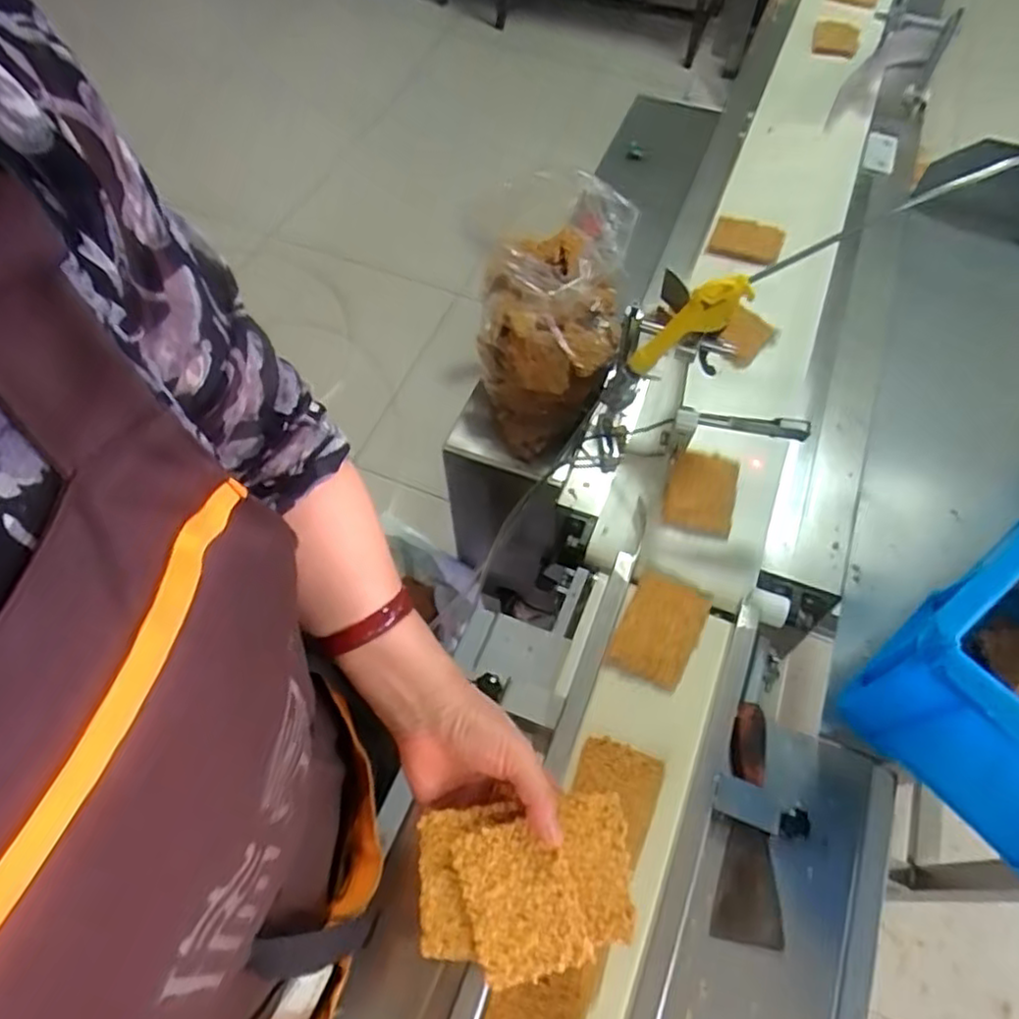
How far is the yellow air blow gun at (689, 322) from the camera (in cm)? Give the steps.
Opposite edges: (739, 275), (641, 376)
Actual span: about 14.0 cm
Span in pixels = sqrt((739 - 641)^2 + (376 - 275)^2) = 141 px
Focal length: about 700 px
Distance = focal length * actual span / span in pixels = 700 * 14.0 / 141 = 69.5 cm
